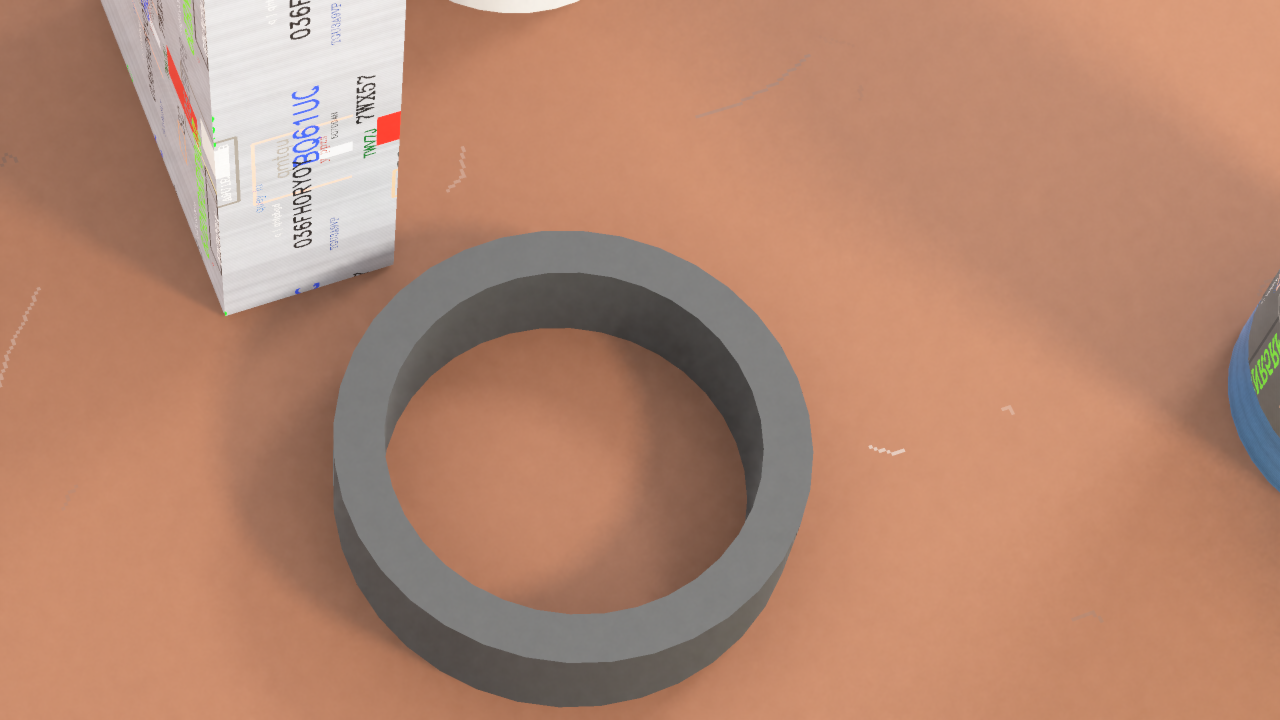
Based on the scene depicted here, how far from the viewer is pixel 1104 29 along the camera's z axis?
0.63 m

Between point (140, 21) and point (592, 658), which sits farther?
point (140, 21)

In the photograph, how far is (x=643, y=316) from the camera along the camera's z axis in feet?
1.85

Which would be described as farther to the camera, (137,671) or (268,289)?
(268,289)

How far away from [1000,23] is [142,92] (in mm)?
197

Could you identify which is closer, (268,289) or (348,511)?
(348,511)

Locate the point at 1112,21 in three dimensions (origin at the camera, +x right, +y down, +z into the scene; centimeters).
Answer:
(11.1, -7.9, 62.8)

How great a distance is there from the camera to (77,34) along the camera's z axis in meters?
0.60

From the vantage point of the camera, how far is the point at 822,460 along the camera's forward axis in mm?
567

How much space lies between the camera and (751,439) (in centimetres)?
55.3

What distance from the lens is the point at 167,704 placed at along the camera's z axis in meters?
0.53

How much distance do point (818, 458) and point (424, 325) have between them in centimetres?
8.9

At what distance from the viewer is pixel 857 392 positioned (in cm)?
57.5

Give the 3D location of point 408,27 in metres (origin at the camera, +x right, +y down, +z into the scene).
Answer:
(-0.052, -0.075, 0.607)

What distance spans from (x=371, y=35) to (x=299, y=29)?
0.64 inches

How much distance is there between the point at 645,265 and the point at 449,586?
8.3 centimetres

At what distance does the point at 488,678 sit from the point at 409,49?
0.15 m

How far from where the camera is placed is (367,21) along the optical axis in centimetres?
49.2

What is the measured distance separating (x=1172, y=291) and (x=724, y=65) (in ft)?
0.37

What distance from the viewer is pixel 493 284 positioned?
55.0cm

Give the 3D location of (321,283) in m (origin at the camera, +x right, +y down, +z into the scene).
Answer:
(-0.068, -0.016, 0.571)
